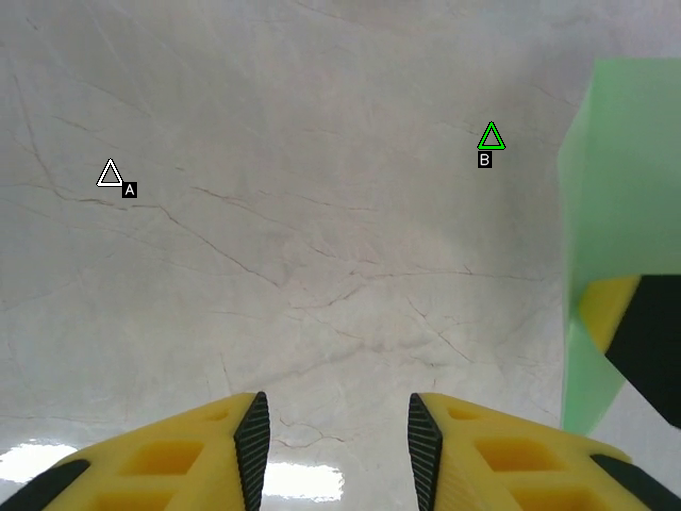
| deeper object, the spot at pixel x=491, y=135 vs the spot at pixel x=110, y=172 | the spot at pixel x=491, y=135 |
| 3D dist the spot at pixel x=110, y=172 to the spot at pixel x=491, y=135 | 7.9 in |
